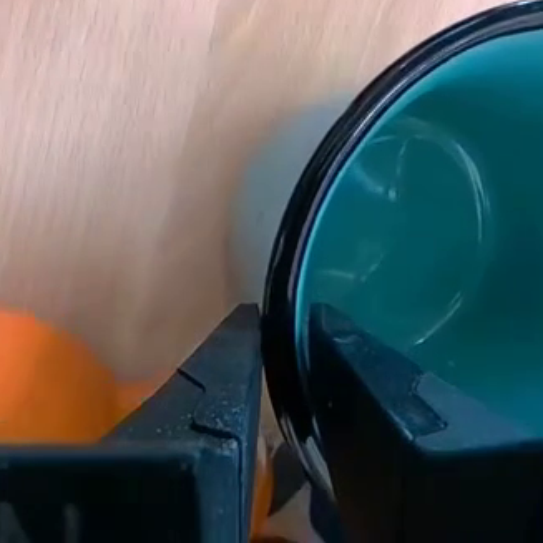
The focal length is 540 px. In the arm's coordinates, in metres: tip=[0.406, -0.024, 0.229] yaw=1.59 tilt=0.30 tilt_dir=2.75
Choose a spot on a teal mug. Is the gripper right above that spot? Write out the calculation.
Teal mug: at (532, 229)
Going straight down, the gripper lands at: (247, 277)
Offset right in the picture ≈ 0.078 m
Offset up in the picture ≈ 0.019 m
Picture right, in the arm's axes = (cos(yaw), sin(yaw)) = (cos(1.59), sin(1.59)) = (-0.019, 1.000)
Picture up, in the arm's axes = (-sin(yaw), cos(yaw)) = (-1.000, -0.019)
Move = offset right × picture right + offset up × picture up = 0.078 × (-0.019, 1.000) + 0.019 × (-1.000, -0.019) = (-0.020, 0.078) m
Target = tip + move = (0.406, -0.024) + (-0.020, 0.078) = (0.386, 0.054) m
Distance to move = √((-0.020)² + 0.078²) = 0.081 m
Lined up (within 0.02 m)? 0.081 ≥ 0.02, so no
